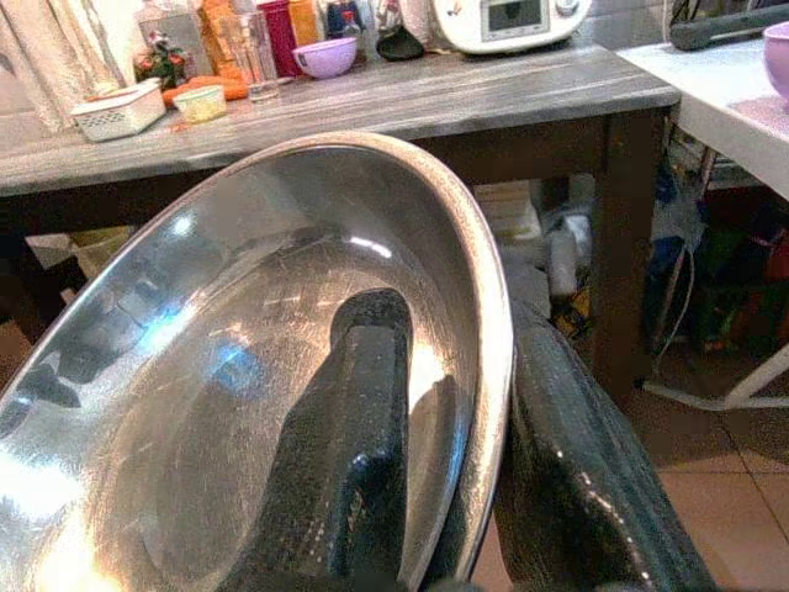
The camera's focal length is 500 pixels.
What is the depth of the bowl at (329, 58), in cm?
104.5
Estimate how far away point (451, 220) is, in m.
0.098
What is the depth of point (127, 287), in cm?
17.0
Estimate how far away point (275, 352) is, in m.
0.156
